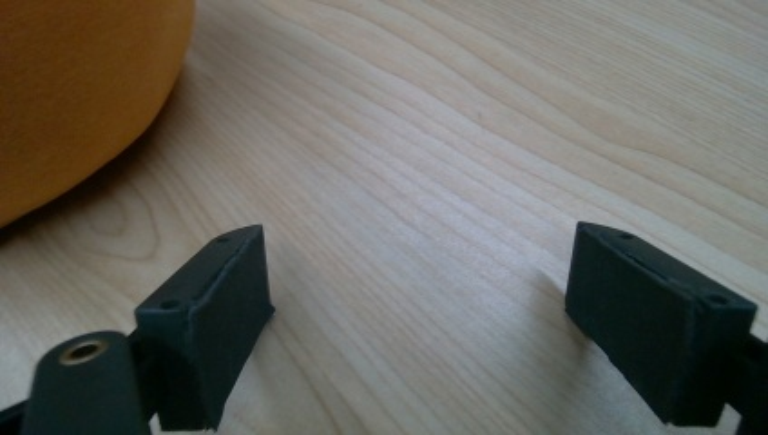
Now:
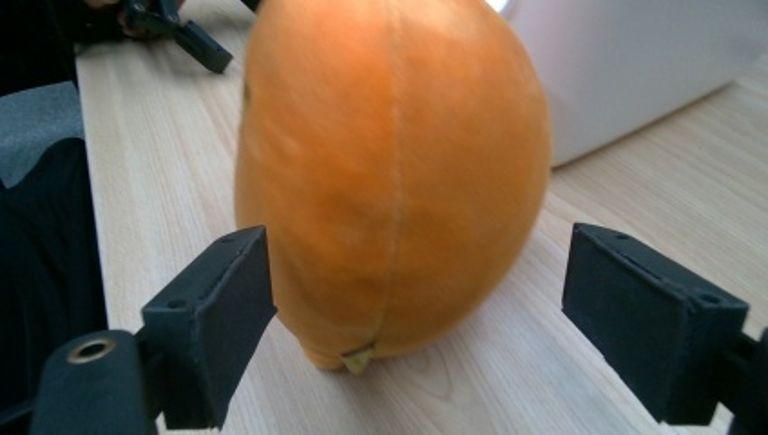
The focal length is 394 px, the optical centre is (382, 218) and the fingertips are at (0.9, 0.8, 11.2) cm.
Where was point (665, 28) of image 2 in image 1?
out of view
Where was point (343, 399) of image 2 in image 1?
out of view
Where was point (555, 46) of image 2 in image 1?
out of view
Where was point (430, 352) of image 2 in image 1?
[128, 204]
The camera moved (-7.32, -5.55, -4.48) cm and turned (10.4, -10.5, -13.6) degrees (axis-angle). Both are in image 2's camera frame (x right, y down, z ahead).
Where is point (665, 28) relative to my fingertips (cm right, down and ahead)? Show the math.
In image 1: out of view, so can't triangulate
Depth ≈ 21.0 cm
Right of the camera ≈ 15.3 cm
Down from the camera ≈ -10.3 cm
From the fingertips = (right, down, depth) − fingertips = (15.3, -10.3, 21.0) − (0.9, 0.8, 11.2) = (14.4, -11.1, 9.8) cm
Between the fingers? no
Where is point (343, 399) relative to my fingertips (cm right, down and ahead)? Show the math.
In image 1: out of view, so can't triangulate
Depth ≈ 16.0 cm
Right of the camera = (x − centre x) × depth / focal length = (343 − 382) × 16.0 / 394 = -1.6 cm
Down from the camera = (y − centre y) × depth / focal length = (399 − 218) × 16.0 / 394 = 7.4 cm
From the fingertips = (right, down, depth) − fingertips = (-1.6, 7.4, 16.0) − (0.9, 0.8, 11.2) = (-2.5, 6.6, 4.8) cm
Between the fingers? no
